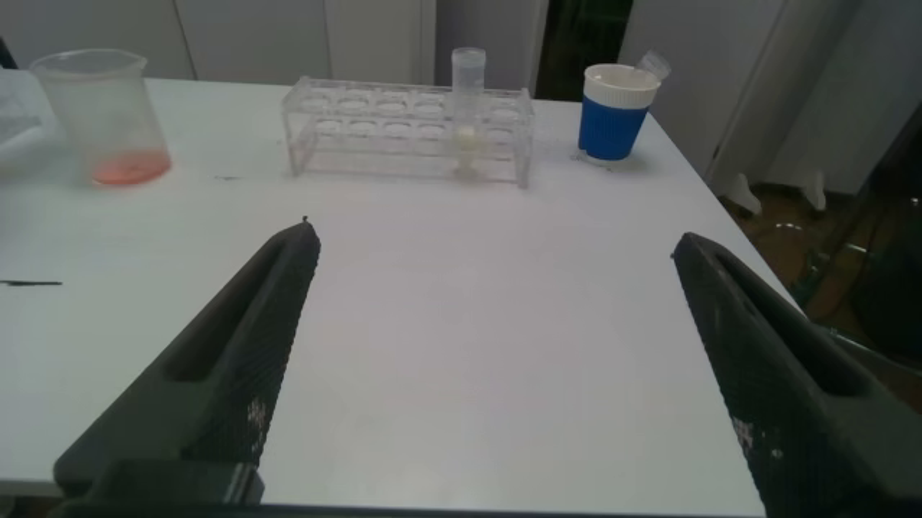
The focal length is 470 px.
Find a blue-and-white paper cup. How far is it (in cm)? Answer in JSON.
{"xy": [620, 87], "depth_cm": 45.9}
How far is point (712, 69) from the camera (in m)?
1.403
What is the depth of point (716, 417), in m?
0.285
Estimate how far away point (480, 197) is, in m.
0.456
